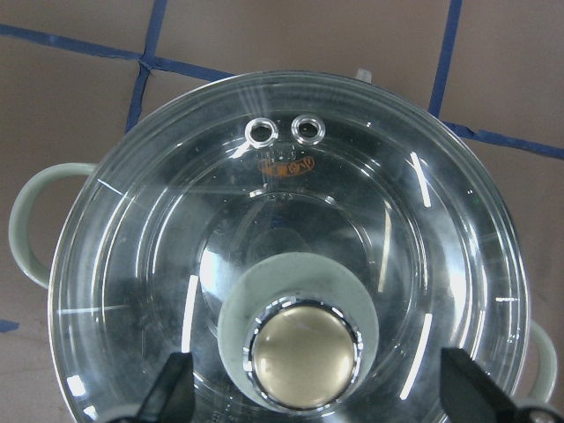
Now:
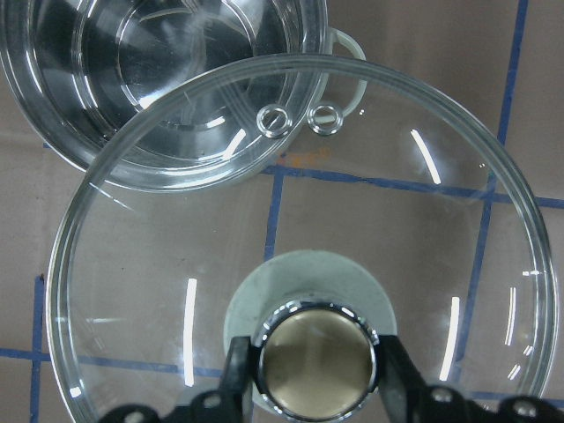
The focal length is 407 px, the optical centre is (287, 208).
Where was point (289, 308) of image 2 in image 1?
moved
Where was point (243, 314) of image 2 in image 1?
moved
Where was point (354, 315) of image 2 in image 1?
moved
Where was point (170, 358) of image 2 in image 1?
out of view
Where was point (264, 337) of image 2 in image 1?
moved
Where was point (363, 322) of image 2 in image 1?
moved
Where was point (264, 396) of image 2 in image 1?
moved
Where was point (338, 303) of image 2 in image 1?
moved
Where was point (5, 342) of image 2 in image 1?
out of view
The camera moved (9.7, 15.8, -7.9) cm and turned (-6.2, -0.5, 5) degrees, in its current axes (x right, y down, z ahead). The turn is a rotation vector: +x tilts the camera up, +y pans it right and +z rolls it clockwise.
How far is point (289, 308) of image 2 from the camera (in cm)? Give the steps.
Same point in image 1: it moved, so can't triangulate
Depth by eye: about 14.2 cm
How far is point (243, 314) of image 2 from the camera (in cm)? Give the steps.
Same point in image 1: it moved, so can't triangulate
Depth by eye: about 16.2 cm
